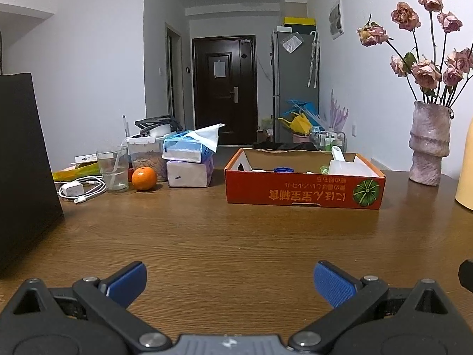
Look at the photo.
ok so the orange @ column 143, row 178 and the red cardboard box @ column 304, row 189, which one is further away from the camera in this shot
the orange

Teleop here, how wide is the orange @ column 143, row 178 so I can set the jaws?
67mm

